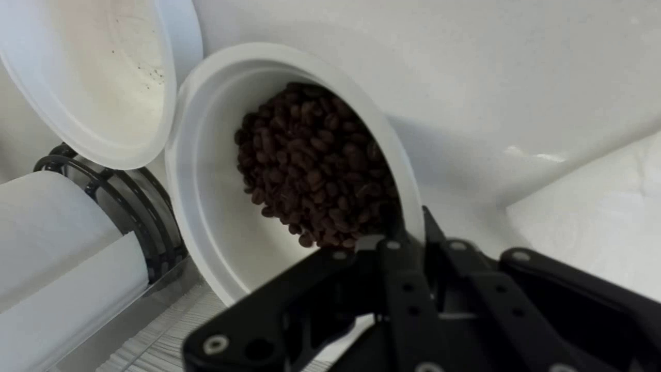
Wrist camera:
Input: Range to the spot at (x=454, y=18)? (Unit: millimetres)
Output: 167
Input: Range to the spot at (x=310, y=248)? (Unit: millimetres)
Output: 234
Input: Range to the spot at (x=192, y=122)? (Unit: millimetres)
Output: 196
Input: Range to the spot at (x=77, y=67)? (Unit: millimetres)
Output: 266
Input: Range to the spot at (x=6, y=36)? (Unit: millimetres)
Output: 236
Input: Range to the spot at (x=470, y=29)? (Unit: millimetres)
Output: 166
